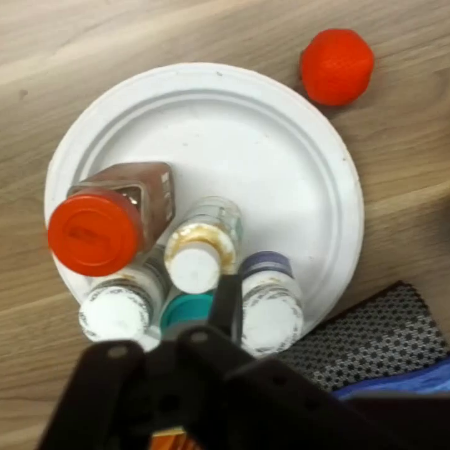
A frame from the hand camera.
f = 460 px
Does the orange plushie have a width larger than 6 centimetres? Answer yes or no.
no
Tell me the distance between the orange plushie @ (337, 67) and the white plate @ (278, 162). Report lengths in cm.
8.1 centimetres
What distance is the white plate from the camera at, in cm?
32.3 centimetres
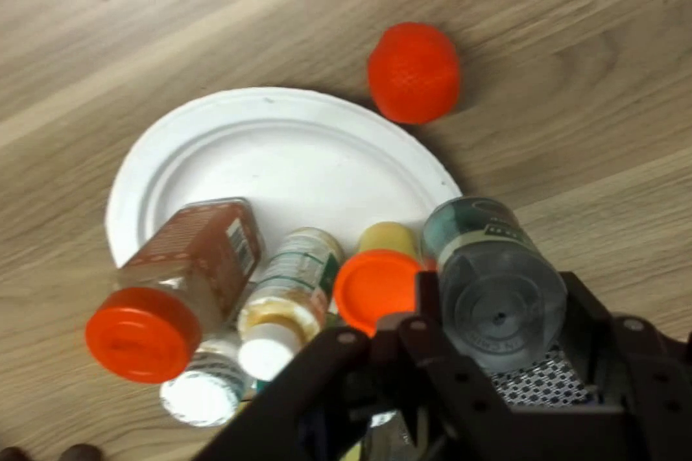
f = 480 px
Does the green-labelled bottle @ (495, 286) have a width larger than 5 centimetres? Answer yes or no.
no
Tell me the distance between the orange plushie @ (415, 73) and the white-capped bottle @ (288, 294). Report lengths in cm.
12.0 centimetres
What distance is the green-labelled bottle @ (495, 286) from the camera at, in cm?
14.6 centimetres
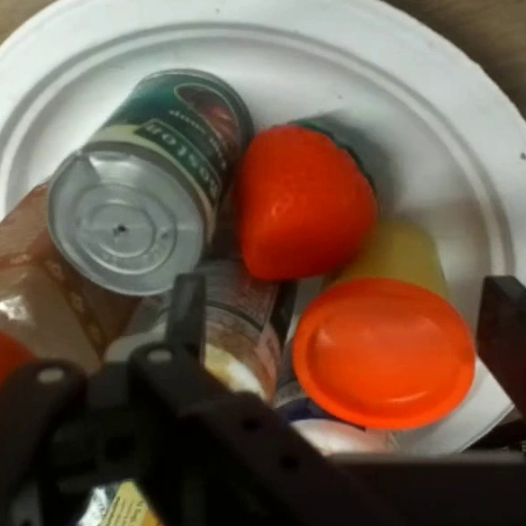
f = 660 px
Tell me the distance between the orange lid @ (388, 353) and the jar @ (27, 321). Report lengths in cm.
9.8 centimetres
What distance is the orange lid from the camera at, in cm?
18.5 centimetres
